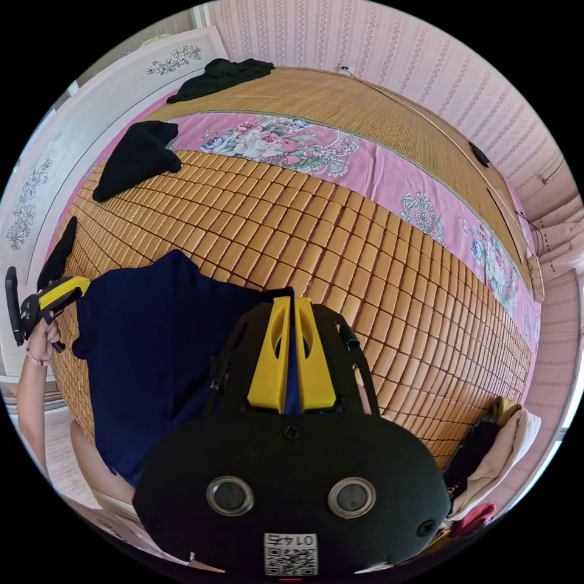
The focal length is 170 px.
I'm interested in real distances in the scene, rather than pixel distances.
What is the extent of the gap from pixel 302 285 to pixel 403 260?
0.497ft

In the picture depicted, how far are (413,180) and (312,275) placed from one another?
0.987 ft

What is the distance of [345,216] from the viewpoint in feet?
0.72

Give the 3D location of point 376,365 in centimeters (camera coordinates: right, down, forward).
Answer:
(10.8, 8.7, 18.7)

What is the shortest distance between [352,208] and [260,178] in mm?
152

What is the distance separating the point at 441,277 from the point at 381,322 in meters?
0.14

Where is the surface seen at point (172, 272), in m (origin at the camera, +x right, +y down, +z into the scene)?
(-0.164, -0.032, 0.203)

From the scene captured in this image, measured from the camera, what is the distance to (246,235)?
0.705ft

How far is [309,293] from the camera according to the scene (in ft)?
0.66

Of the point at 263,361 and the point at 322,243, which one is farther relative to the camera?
the point at 322,243

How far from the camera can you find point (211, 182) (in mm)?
234

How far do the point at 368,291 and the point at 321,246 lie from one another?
0.271ft

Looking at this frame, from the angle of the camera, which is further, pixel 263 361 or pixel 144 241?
pixel 144 241

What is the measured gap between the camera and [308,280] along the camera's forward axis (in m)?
0.20

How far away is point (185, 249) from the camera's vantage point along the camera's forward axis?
21.3cm

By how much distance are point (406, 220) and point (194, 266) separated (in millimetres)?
325

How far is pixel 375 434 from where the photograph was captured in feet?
0.13

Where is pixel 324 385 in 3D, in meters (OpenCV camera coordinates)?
(0.014, 0.036, 0.062)

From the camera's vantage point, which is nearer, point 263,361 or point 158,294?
point 263,361

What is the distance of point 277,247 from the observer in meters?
0.21

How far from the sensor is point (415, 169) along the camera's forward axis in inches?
9.69
